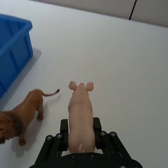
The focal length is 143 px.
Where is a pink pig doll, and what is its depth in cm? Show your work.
Position in the image: (80, 108)
Opposite edges: (68, 117), (92, 117)
Apparent size = 92 - 68 = 24 px
Real size ≈ 2.7 cm
Depth = focal length × real size / apparent size = 143 × 2.7 / 24 = 16.1 cm
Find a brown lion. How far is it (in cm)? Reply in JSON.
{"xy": [15, 117], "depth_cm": 15.7}
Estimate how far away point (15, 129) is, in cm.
15.4
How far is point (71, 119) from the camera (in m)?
0.158
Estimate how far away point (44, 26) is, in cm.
38.8
